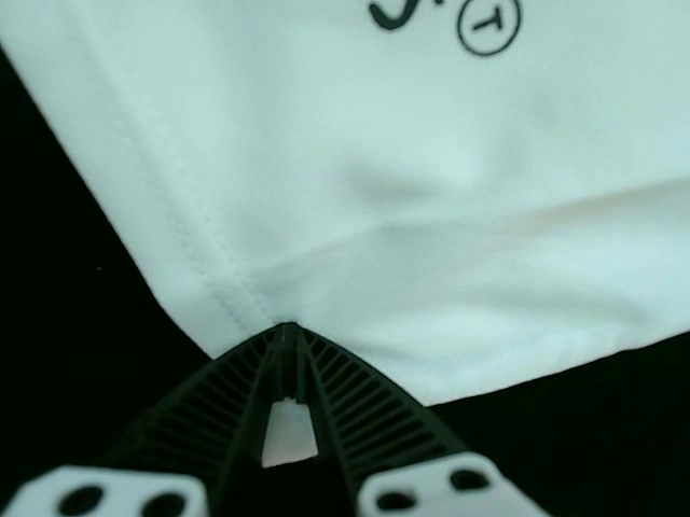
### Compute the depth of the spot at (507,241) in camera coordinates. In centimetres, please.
14.2 centimetres

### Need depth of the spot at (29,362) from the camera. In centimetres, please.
14.2 centimetres

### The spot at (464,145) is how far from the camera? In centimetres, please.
13.3 centimetres

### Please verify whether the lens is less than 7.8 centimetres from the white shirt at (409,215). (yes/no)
No

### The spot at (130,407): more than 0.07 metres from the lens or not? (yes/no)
Yes

